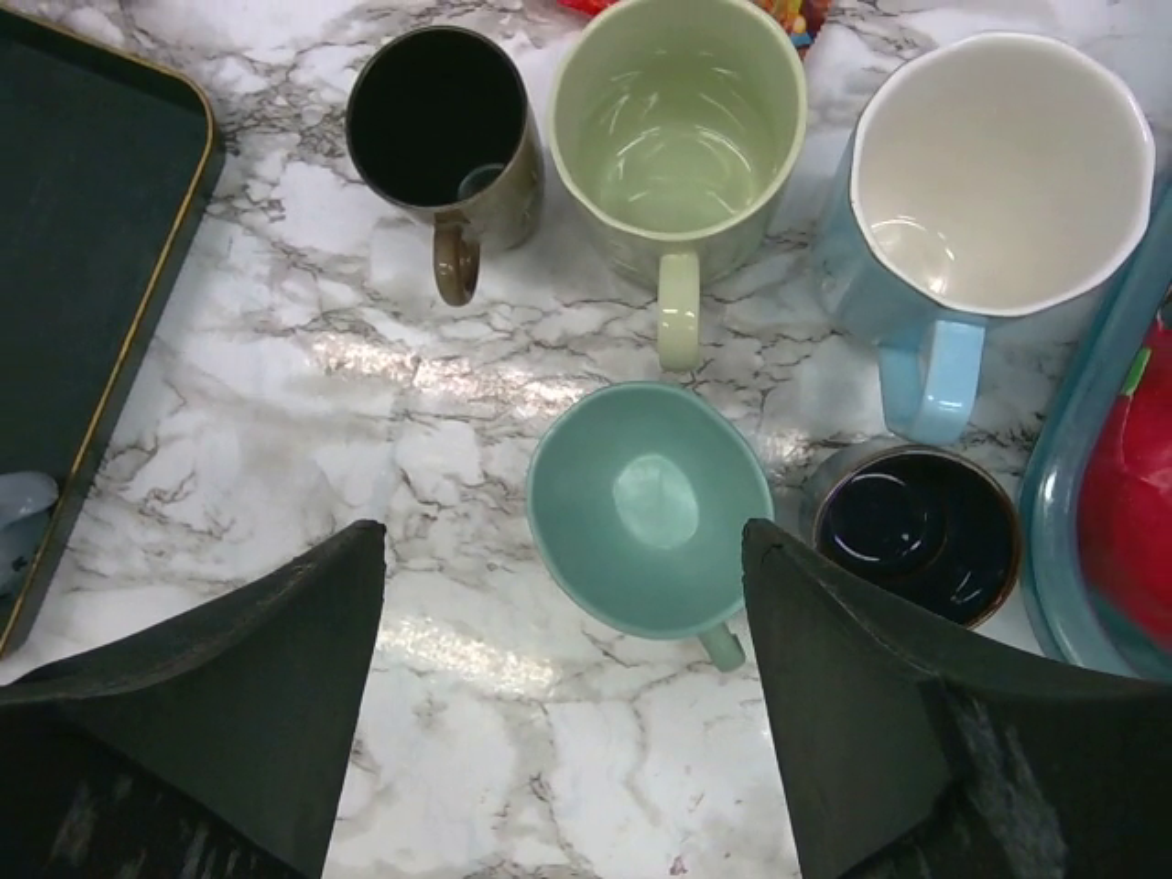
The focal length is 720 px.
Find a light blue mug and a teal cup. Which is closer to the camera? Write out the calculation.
Light blue mug: pixel (991, 193), depth ≈ 25.4 cm
Teal cup: pixel (649, 486), depth ≈ 32.2 cm
Depths: 25.4 < 32.2
Closer: light blue mug
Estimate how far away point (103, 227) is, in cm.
36.0
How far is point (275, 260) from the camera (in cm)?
35.0
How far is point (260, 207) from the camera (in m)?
0.35
